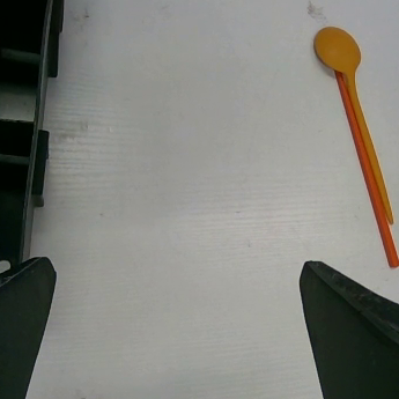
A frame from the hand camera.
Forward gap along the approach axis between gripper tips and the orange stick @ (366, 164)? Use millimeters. Around 192 mm.
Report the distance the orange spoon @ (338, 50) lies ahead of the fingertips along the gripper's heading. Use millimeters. Around 266 mm.
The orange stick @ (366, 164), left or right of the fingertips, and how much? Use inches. Right by 5.9 in.
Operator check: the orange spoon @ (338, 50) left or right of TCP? Right.
